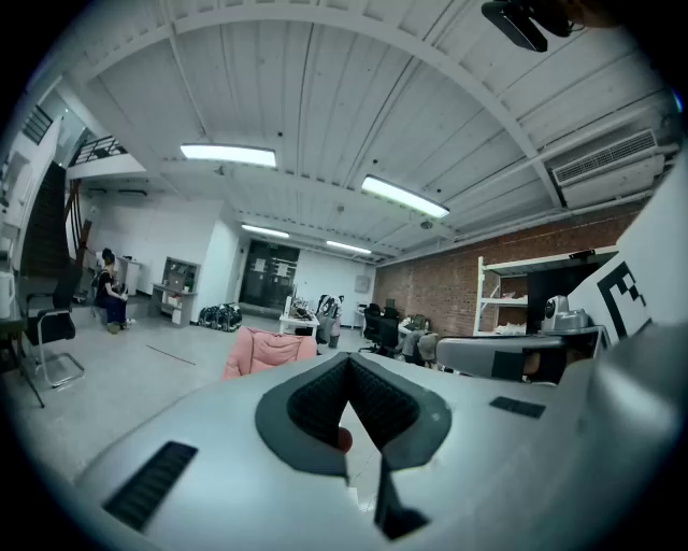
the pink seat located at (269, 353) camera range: 1.08 m
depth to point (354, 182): 2.15 m
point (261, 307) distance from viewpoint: 4.83 m
